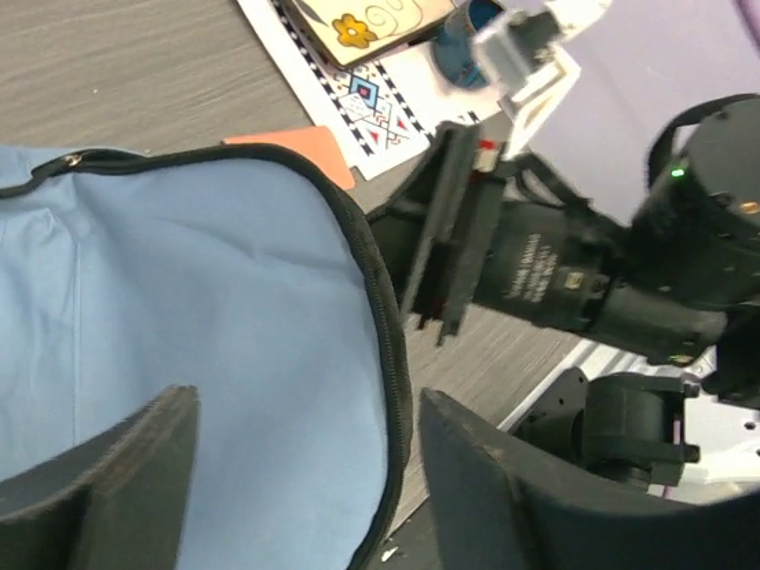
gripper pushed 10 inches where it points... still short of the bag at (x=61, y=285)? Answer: no
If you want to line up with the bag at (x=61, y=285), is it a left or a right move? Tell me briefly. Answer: Pretty sure it's left.
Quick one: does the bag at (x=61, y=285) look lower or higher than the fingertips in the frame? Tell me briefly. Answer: In the frame, the bag at (x=61, y=285) appears higher than the fingertips.
